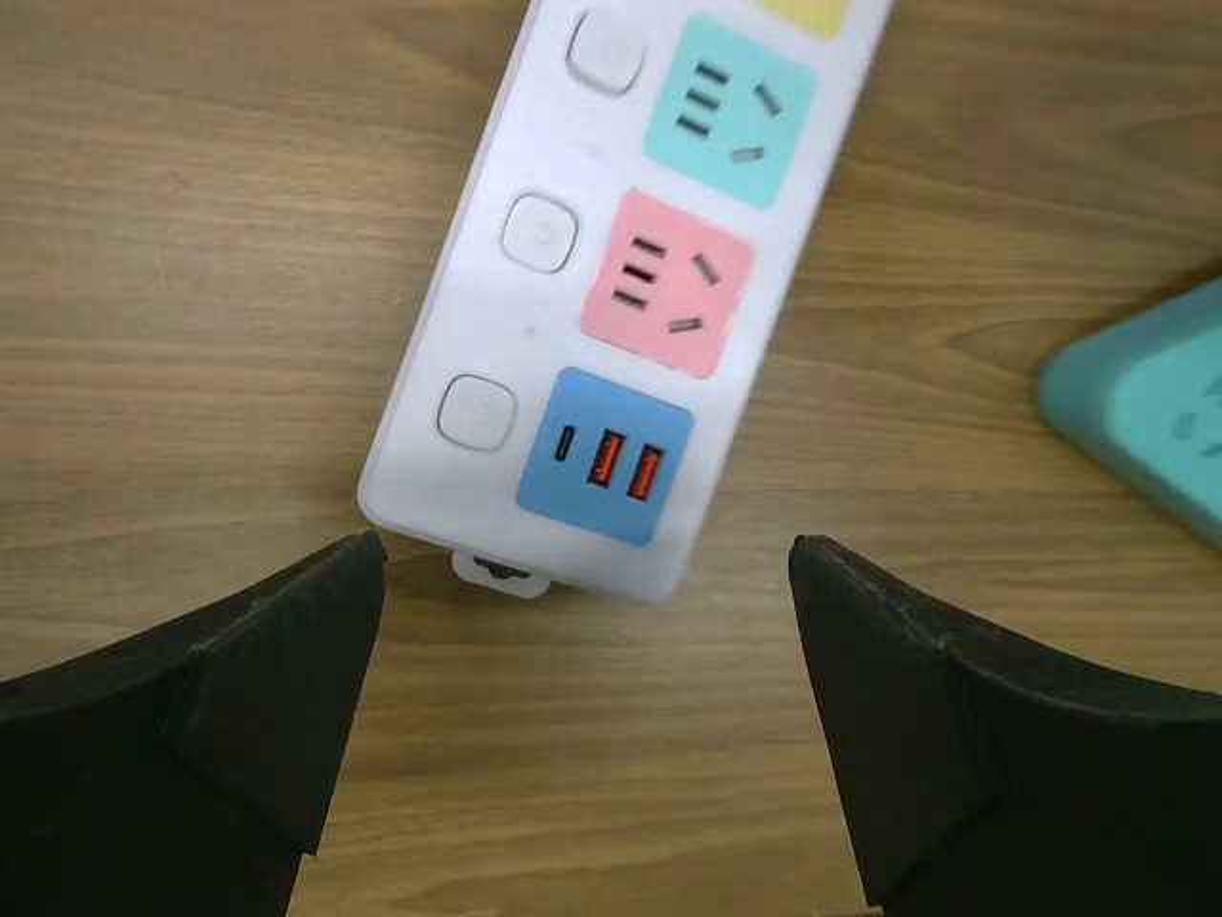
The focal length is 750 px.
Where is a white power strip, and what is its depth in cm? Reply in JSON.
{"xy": [659, 151], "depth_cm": 16.6}
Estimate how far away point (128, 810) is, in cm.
7.4
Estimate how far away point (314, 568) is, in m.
0.12
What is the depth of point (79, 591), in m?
0.18
